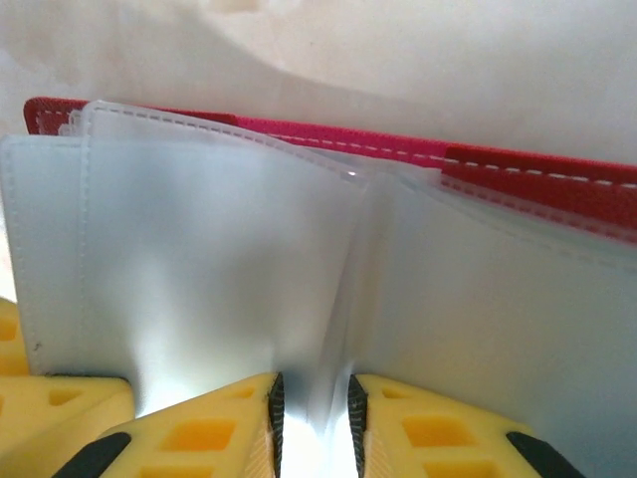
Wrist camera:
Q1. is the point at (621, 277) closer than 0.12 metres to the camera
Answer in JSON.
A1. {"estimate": true}

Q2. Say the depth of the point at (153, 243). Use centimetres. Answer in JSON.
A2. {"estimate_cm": 9.1}

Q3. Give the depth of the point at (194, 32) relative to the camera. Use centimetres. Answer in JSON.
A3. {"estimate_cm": 8.2}

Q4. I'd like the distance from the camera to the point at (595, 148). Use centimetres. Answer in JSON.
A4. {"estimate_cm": 5.9}

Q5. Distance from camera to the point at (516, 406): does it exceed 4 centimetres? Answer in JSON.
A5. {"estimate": true}

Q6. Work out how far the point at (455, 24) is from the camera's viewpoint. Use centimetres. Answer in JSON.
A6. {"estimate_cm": 6.2}

